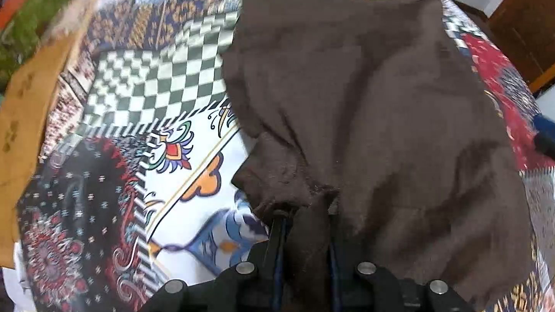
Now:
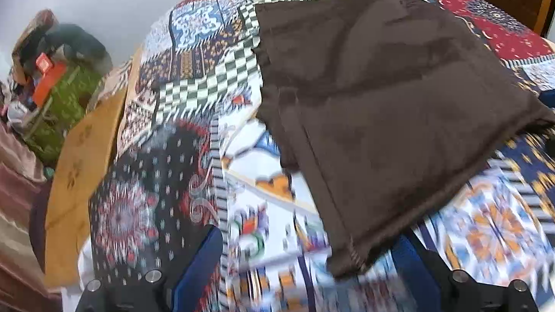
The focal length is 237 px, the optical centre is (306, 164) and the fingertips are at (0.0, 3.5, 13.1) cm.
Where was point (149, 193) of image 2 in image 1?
[73, 240]
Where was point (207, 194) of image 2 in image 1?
[134, 277]
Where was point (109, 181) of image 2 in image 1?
[30, 205]
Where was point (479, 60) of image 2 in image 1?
[512, 201]
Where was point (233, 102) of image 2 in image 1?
[167, 152]
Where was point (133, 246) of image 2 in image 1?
[65, 295]
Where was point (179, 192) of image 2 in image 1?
[103, 252]
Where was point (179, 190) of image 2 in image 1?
[104, 250]
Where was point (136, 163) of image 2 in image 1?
[57, 191]
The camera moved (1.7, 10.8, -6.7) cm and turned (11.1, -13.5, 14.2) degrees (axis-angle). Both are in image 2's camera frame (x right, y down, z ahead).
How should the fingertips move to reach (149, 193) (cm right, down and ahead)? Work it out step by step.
Match in image 1: (73, 240)
Lens distortion: too large to triangulate
Depth by eye ~ 21.4 cm
Right of the camera ~ -16.9 cm
Down from the camera ~ 3.2 cm
From the fingertips = (right, down, depth) - fingertips = (-16.9, 3.2, 21.4) - (0.0, 3.5, 13.1) = (-16.9, -0.3, 8.3) cm
If I closed now, would that point be between the fingertips? no
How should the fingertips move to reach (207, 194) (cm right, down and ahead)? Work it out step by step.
Match in image 1: (134, 277)
Lens distortion: too large to triangulate
Depth by eye ~ 19.5 cm
Right of the camera ~ -8.7 cm
Down from the camera ~ 2.7 cm
From the fingertips = (right, down, depth) - fingertips = (-8.7, 2.7, 19.5) - (0.0, 3.5, 13.1) = (-8.7, -0.8, 6.4) cm
If I closed now, would that point be between the fingertips? no
